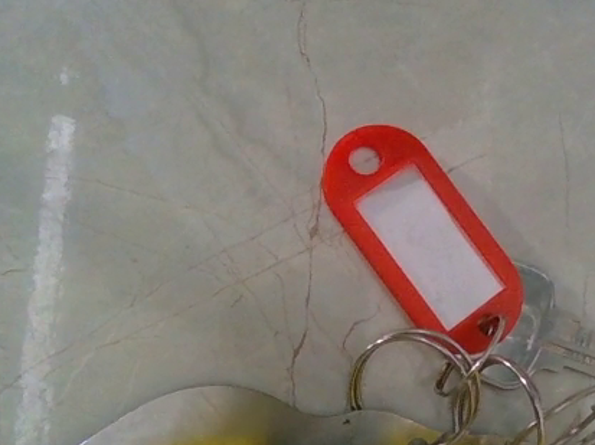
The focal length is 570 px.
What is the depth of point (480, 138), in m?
0.114
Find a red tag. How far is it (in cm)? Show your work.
Pixel: (431, 251)
Opposite edges: (345, 135), (488, 325)
Apparent span = sqrt((488 - 345)^2 + (325 - 135)^2) = 238 px
Actual span: about 4.6 cm
Distance = focal length * actual span / apparent span = 570 * 4.6 / 238 = 11.0 cm
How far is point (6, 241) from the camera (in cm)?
10.0
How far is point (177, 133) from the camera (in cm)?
10.6
